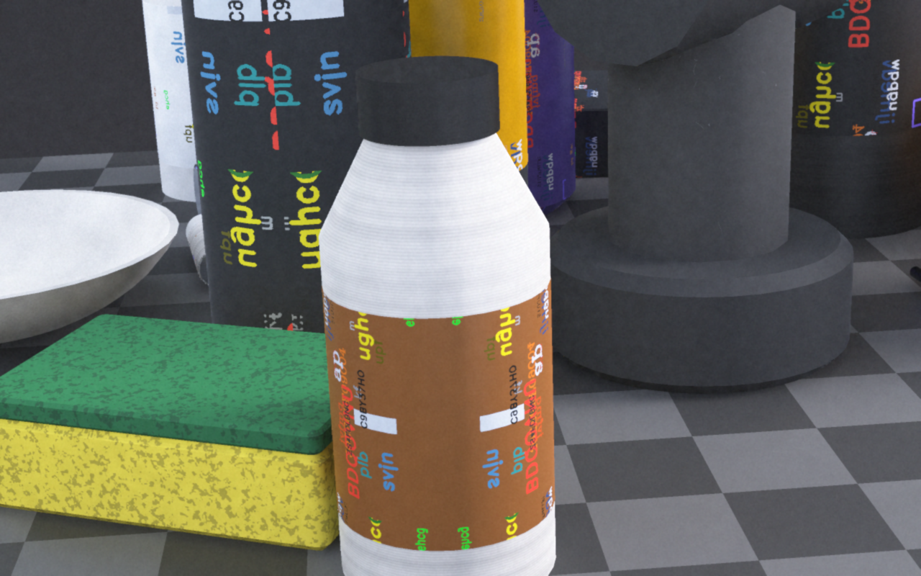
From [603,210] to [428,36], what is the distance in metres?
0.081

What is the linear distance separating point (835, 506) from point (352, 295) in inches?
5.41

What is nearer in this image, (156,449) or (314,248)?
(156,449)

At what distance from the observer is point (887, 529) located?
1.179 feet

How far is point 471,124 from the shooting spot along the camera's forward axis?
12.20 inches

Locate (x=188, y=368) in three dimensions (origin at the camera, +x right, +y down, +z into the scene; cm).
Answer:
(-7.0, 2.1, 38.9)

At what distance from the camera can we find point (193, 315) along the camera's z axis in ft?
1.712

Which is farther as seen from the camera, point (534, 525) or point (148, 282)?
point (148, 282)

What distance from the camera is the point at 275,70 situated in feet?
1.377

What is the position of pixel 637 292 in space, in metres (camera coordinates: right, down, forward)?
(0.050, 0.001, 0.433)

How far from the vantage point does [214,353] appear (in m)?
0.398

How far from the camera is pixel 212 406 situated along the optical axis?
36.5 centimetres

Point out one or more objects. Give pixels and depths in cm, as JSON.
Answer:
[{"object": "bottle", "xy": [439, 334], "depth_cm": 31.1}]

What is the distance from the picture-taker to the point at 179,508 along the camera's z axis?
1.205 ft

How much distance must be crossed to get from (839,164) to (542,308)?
0.277 meters

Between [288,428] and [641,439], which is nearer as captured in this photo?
[288,428]

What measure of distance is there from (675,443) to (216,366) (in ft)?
0.406

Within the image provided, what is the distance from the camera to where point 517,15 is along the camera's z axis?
1.695ft
